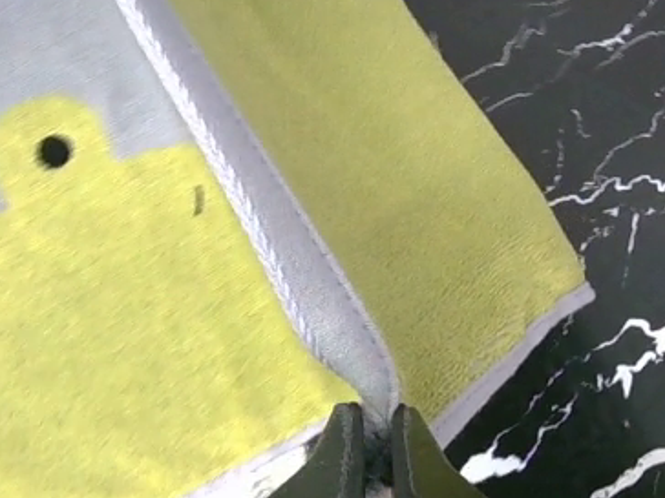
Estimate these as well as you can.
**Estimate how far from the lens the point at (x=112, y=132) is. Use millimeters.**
Looks like 311 mm.

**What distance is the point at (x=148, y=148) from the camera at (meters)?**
It's roughly 0.308 m from the lens.

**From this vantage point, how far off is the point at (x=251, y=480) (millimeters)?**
Around 284 mm.

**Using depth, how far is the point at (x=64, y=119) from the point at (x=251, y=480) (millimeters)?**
169 mm or so.

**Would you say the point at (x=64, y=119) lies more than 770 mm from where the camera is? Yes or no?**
No.

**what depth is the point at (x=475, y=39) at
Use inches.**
The camera is 12.4 in from the point at (x=475, y=39).

